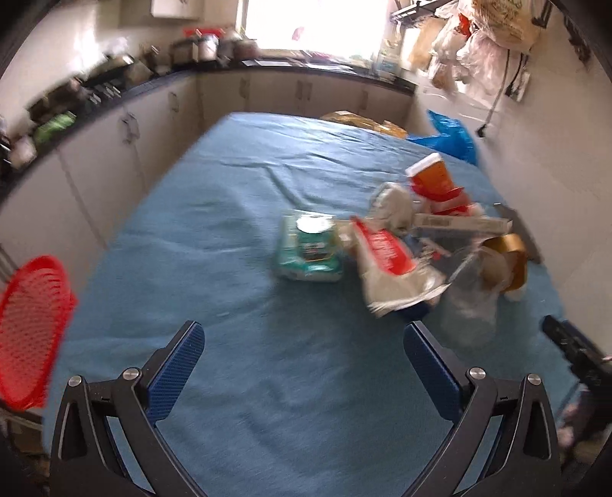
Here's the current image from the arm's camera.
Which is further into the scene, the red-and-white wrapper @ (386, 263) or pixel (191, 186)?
pixel (191, 186)
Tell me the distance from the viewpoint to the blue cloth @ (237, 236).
0.232 meters
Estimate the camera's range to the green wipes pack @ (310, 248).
0.208 meters
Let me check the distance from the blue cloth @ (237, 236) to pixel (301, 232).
0.067 meters
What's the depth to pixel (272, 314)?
0.182 meters
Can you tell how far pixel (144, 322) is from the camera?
0.155 meters
